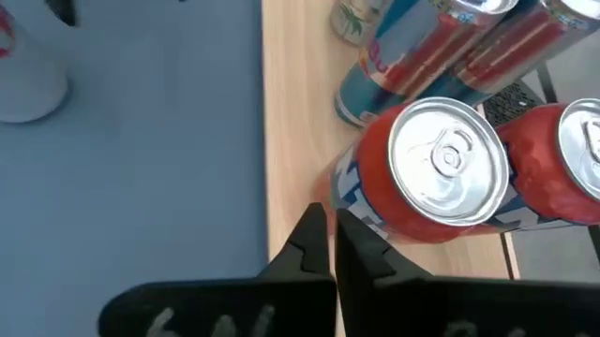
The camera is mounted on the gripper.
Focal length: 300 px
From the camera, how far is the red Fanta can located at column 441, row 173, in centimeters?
12.1 centimeters

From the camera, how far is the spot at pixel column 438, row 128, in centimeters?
12.7 centimeters

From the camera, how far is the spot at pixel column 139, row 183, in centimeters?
25.3 centimeters

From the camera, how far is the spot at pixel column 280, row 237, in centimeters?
22.2 centimeters

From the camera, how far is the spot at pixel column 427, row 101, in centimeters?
12.8 centimeters

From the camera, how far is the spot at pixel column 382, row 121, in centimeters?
13.4 centimeters

